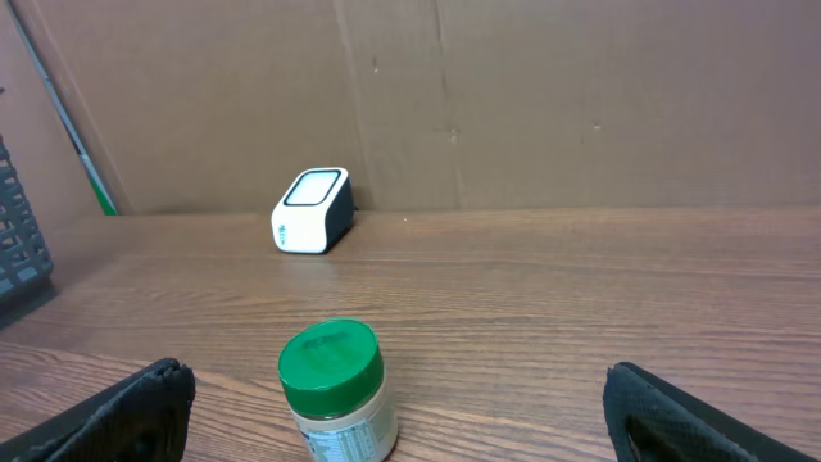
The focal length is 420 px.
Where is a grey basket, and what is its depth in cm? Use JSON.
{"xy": [27, 265], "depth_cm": 54.9}
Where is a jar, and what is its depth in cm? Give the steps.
Pixel: (331, 366)
Edges: (291, 407), (387, 381)
Size in the image = sqrt((387 - 291)^2 + (407 - 381)^2) = 99 px
True size ≈ 6.0 cm
Depth = focal length * true size / size in the image = 420 * 6.0 / 99 = 25.5 cm
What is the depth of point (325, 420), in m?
0.247
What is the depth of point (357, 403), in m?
0.249
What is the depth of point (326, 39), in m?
0.605
